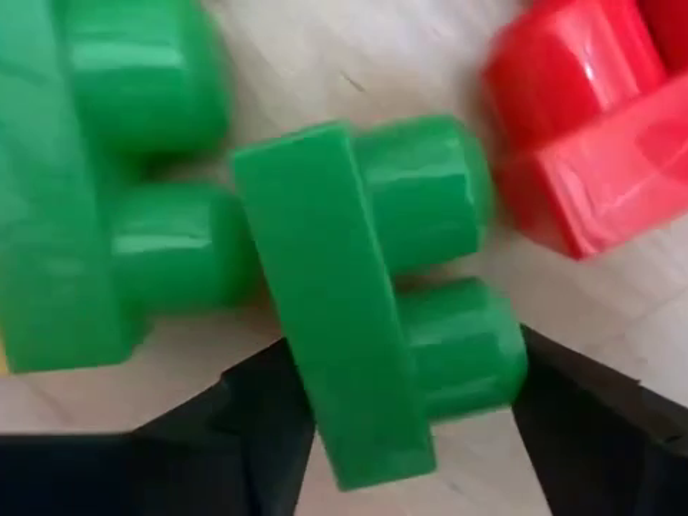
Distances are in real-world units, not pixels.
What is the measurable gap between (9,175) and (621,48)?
0.099m

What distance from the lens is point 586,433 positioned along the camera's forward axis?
7.0 centimetres

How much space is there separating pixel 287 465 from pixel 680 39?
98 millimetres

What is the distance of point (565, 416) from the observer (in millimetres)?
76

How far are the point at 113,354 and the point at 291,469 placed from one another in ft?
0.118

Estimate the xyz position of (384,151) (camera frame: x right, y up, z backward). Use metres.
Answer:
(0.007, 0.018, -0.076)

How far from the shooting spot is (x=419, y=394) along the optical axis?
0.083m

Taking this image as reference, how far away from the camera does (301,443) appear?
0.278 ft

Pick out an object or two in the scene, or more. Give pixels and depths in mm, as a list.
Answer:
- two-stud green brick [366,294]: 77 mm
- red brick [631,122]: 70 mm

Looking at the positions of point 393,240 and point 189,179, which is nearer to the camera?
point 393,240

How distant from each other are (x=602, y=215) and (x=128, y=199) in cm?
8.1

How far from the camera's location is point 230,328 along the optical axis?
0.113 m

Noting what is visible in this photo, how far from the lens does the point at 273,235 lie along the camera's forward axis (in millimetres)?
75

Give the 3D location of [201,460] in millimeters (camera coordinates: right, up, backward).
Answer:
(-14, -20, -46)

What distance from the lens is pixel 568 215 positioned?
0.074 metres

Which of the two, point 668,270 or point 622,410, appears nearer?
point 622,410

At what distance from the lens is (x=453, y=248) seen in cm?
7.9
